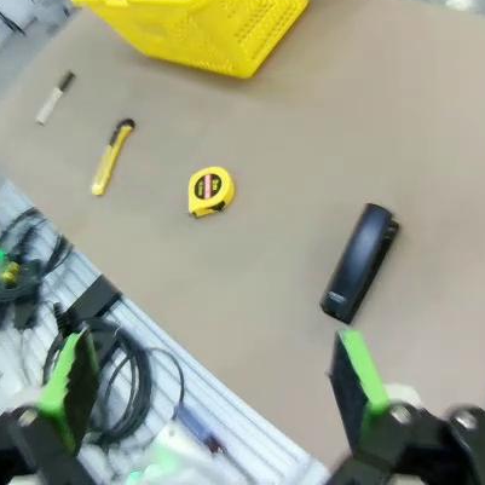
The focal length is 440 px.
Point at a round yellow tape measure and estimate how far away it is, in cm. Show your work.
Pixel: (212, 188)
Edges: (211, 167), (211, 213)
Apparent size = 213 - 167 = 46 px
Real size ≈ 6.1 cm
Distance = focal length · real size / apparent size = 440 · 6.1 / 46 = 58.3 cm
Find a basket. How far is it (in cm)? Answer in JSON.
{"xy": [209, 18], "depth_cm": 51.5}
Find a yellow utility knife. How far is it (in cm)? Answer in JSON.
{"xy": [126, 127], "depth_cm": 71.2}
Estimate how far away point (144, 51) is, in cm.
77.5
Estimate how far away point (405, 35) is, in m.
0.547
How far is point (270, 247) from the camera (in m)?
0.497
